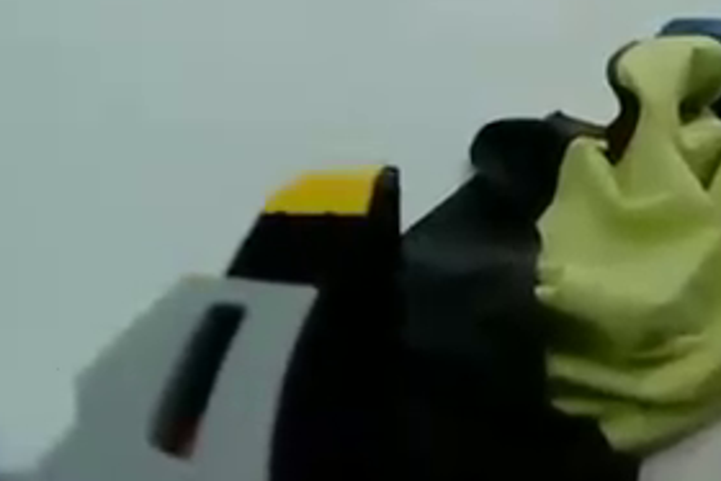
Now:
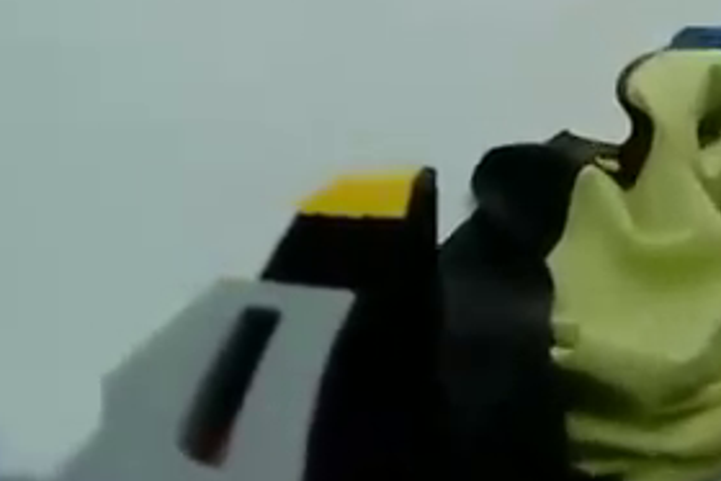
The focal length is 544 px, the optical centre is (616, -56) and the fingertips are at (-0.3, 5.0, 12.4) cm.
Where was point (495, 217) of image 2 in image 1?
[494, 181]
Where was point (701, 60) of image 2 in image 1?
[685, 45]
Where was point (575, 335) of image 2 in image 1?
[560, 281]
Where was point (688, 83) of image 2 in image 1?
[672, 65]
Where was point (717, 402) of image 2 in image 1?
[687, 352]
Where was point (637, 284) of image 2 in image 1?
[619, 239]
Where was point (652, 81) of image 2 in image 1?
[640, 62]
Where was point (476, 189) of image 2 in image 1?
[474, 157]
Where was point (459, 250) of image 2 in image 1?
[454, 213]
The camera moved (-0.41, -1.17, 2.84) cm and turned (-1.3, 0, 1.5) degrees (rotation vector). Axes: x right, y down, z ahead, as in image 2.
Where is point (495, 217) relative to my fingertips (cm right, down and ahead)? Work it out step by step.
Same point in image 1: (494, 181)
Lens distortion: too large to triangulate
Depth by eye ≈ 24.1 cm
Right of the camera ≈ -6.0 cm
Down from the camera ≈ 13.6 cm
From the fingertips = (right, down, depth) - fingertips = (-6.0, 13.6, 24.1) - (-0.3, 5.0, 12.4) = (-5.7, 8.6, 11.7) cm
Between the fingers? no
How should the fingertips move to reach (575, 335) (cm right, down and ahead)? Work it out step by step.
Same point in image 1: (560, 281)
Lens distortion: too large to triangulate
Depth by eye ≈ 14.9 cm
Right of the camera ≈ -1.4 cm
Down from the camera ≈ 13.3 cm
From the fingertips = (right, down, depth) - fingertips = (-1.4, 13.3, 14.9) - (-0.3, 5.0, 12.4) = (-1.1, 8.3, 2.5) cm
Between the fingers? no
